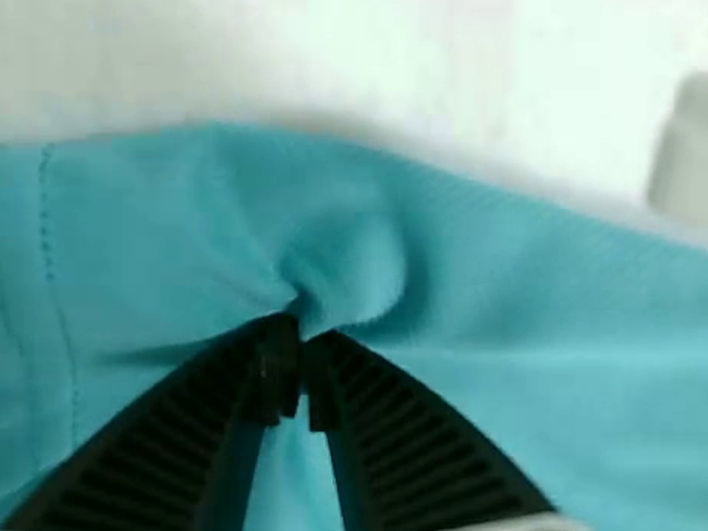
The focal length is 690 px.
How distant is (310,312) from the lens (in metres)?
0.133

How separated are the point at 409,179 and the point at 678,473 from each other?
0.097m

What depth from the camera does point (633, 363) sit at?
0.152 m

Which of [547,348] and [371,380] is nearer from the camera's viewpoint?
[371,380]

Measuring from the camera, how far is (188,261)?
0.420 feet

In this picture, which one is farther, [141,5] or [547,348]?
[547,348]

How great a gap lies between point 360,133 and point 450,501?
7.2 centimetres

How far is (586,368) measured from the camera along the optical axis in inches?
5.91

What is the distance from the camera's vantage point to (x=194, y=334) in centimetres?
13.1

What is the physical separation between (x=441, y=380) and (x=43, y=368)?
79 mm

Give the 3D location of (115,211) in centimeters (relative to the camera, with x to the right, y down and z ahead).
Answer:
(-4.3, -1.0, 12.3)

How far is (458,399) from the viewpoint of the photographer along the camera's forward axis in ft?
0.480

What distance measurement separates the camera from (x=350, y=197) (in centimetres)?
12.9

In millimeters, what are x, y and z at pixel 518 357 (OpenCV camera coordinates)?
(34, 19, 146)

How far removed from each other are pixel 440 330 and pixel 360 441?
4.8 cm

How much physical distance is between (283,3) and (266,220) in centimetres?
3.9

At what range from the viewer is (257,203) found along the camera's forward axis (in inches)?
5.00

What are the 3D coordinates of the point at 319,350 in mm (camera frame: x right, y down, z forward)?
(-6, 15, 119)

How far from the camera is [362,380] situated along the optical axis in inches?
4.32
